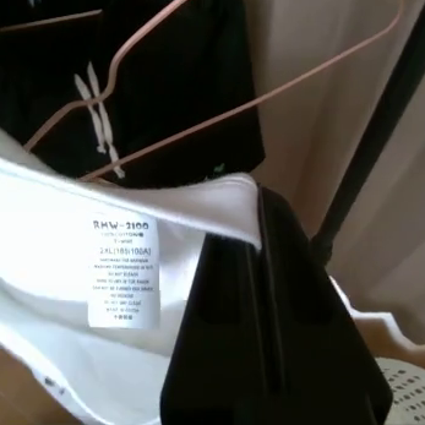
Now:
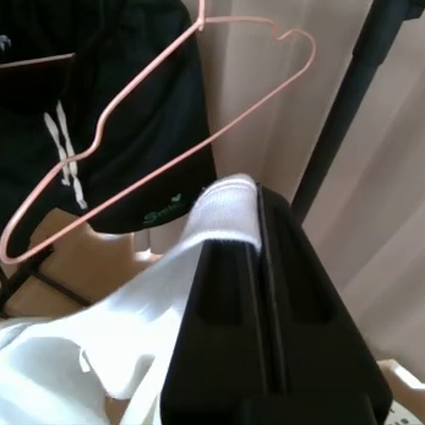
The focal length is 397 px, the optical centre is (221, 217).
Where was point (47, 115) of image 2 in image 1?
[77, 77]
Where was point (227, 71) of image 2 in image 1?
[276, 25]
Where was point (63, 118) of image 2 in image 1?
[94, 80]
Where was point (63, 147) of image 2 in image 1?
[98, 109]
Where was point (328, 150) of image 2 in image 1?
[395, 102]
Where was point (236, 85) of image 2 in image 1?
[286, 40]
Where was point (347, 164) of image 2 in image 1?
[409, 128]
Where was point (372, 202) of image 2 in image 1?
out of view
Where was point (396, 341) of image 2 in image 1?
out of view
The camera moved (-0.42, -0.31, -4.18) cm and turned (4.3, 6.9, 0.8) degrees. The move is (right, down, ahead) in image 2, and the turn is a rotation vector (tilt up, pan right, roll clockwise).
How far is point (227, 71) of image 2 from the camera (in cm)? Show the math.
Match in image 1: (276, 25)
Lens distortion: small
With the camera's turn undone = (276, 25) rotated by (-4.3, -6.9, -0.8) degrees = (224, 62)
Disparity in y = 62 - 71 = -9 px, too small to triangulate
Depth by eye ~ 78.2 cm
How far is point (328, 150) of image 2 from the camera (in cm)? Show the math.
Match in image 1: (395, 102)
Lens distortion: small
With the camera's turn undone = (395, 102) rotated by (-4.3, -6.9, -0.8) degrees = (337, 136)
Disparity in y = 136 - 150 = -14 px
Pixels from centre = 136 - 217 = -81 px
Depth = (focal length * move down - pixels from centre * move ahead) / disparity = (397 * (-0.31) - (-81) * (-4.18)) / (-14) = (-123.07 - 338.58) / (-14) = -461.65 / (-14) = 33.0 cm
